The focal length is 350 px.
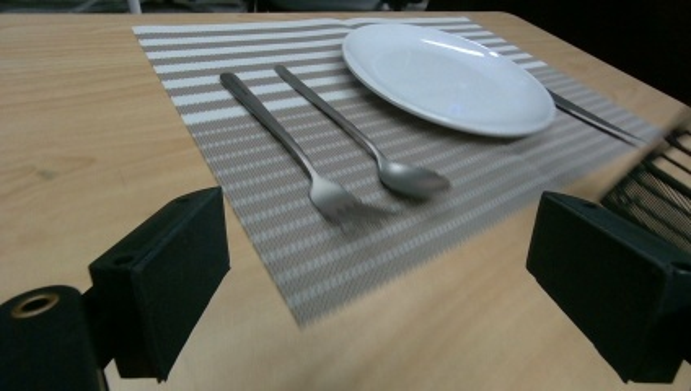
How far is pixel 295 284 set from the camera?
0.534 feet

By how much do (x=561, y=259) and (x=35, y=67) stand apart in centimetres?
32.3

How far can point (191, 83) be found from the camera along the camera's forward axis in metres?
0.261

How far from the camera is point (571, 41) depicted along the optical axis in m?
1.182

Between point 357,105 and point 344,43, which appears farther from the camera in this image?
point 344,43

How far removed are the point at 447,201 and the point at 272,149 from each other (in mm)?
116

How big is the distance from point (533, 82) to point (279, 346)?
0.346 meters

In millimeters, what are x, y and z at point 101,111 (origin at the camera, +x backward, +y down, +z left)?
(-221, -53, 153)

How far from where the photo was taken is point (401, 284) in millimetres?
174

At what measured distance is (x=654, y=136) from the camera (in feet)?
1.183

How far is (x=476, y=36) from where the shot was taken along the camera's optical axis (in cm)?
47.5

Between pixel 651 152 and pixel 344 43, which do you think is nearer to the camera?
pixel 651 152

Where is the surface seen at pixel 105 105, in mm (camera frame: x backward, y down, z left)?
(-225, -58, 154)

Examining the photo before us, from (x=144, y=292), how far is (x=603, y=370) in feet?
0.645

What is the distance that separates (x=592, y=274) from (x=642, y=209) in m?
0.191

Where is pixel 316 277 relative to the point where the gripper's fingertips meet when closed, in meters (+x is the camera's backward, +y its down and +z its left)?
(-0.055, 0.033, 0.023)

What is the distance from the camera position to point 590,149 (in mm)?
313

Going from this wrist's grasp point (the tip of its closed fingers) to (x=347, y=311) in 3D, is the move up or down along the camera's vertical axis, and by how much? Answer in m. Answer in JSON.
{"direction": "down", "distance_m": 0.046}

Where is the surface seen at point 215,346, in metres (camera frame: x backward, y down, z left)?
(-0.137, 0.059, 0.050)

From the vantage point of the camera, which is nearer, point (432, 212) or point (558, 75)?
point (432, 212)

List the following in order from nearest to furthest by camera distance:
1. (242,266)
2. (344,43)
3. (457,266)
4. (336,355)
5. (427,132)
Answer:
(336,355) < (242,266) < (457,266) < (427,132) < (344,43)

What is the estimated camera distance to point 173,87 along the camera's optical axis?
10.00 inches

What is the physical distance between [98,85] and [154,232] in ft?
0.739

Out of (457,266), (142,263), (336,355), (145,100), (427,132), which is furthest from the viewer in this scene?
(427,132)

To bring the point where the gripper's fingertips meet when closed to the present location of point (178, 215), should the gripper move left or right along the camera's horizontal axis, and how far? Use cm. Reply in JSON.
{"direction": "left", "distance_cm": 4.8}

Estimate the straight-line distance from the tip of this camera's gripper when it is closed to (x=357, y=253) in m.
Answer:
0.073

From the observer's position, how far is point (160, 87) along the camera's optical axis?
25.1 centimetres
